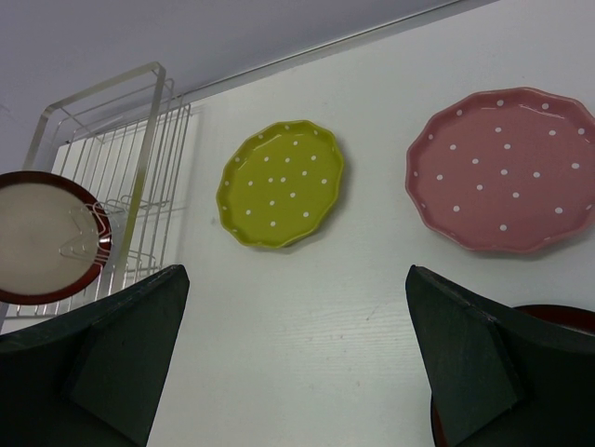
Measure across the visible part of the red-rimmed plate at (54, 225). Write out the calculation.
Actual size: about 19.7 cm
Edges: (55, 175), (55, 301)
Size in pixels = 301 - 175 = 126 px
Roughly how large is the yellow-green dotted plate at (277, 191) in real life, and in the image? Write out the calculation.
Actual size: about 19.1 cm
Edges: (241, 241), (319, 127)
Size in pixels = sqrt((319 - 241)^2 + (241 - 127)^2) = 138 px
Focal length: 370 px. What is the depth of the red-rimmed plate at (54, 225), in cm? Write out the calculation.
Depth = focal length * actual size / size in pixels = 370 * 19.7 / 126 = 57.8 cm
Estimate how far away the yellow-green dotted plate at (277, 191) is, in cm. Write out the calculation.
Depth = focal length * actual size / size in pixels = 370 * 19.1 / 138 = 51.2 cm
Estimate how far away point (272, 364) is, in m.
0.432
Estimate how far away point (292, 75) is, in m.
0.595
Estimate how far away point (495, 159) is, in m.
0.400
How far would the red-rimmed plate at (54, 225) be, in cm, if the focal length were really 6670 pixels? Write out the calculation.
Depth = focal length * actual size / size in pixels = 6670 * 19.7 / 126 = 1042.8 cm
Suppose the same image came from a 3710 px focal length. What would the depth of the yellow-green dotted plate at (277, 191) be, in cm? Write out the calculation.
Depth = focal length * actual size / size in pixels = 3710 * 19.1 / 138 = 513.5 cm
